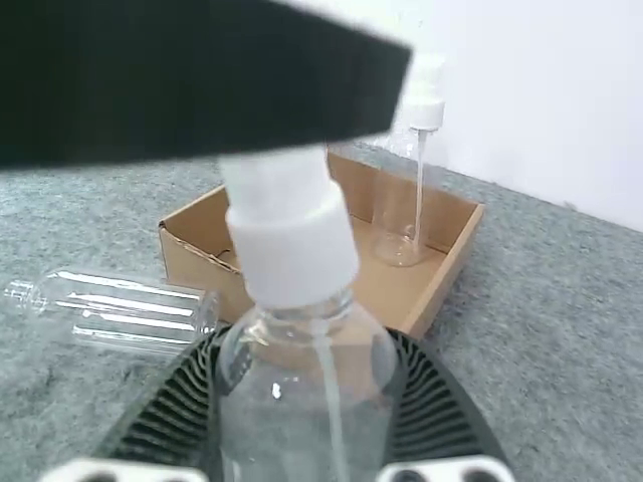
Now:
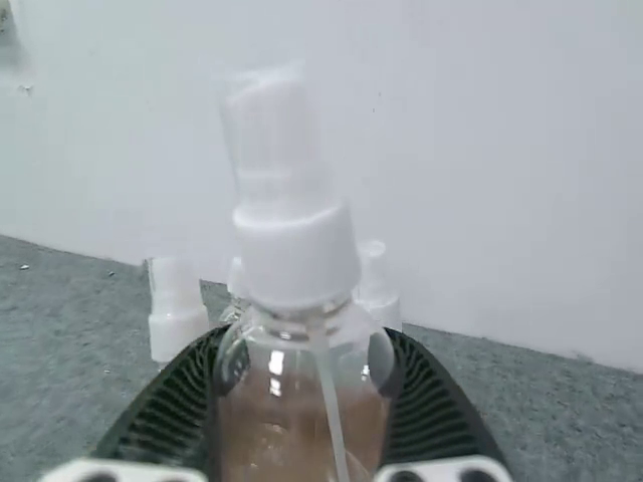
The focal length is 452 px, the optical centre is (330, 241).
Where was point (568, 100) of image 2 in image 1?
out of view
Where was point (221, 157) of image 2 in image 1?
out of view
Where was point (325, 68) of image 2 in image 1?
out of view
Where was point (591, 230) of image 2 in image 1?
[606, 82]
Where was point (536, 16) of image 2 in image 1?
out of view
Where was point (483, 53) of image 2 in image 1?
out of view
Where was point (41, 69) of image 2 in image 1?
out of view
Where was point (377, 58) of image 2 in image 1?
out of view
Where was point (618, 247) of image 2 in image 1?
[624, 101]
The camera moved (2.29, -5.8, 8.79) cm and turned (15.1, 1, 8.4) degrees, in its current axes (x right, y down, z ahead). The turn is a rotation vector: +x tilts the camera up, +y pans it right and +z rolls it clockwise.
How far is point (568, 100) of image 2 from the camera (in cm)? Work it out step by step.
In image 1: out of view, so can't triangulate
Estimated depth ≈ 32.9 cm
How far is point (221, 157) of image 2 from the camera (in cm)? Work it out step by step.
In image 1: out of view, so can't triangulate
Estimated depth ≈ 46.8 cm
